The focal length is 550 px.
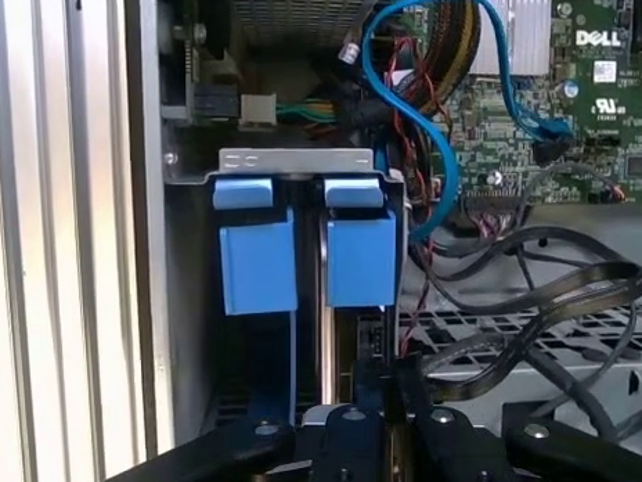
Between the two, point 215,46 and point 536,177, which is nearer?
point 215,46

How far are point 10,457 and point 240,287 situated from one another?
0.820 ft

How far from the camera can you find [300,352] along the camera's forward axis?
20.2 cm

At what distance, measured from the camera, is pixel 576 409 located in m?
0.240

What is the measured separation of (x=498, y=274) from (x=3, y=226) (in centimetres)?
28.0

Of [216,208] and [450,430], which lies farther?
[216,208]

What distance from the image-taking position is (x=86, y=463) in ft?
1.077

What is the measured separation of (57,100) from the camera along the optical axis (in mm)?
295

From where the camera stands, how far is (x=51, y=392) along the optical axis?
1.050 ft

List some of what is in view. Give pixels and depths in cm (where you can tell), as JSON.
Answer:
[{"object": "blue cable", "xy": [411, 110]}, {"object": "motherboard", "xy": [617, 110], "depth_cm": 29.9}, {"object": "perforated cage", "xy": [576, 340], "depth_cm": 26.9}]

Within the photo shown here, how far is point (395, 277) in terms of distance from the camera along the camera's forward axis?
0.166 metres

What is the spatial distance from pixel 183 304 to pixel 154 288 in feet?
0.088

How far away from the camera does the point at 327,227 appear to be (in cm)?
16.0

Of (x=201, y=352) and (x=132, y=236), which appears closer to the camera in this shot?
(x=201, y=352)

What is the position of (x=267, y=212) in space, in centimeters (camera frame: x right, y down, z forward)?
(-1.5, -0.8, 16.0)

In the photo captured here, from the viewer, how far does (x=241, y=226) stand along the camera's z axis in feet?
0.519

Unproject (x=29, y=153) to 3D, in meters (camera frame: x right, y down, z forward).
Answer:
(-0.158, -0.048, 0.298)

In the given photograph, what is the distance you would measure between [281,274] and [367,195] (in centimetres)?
3.4
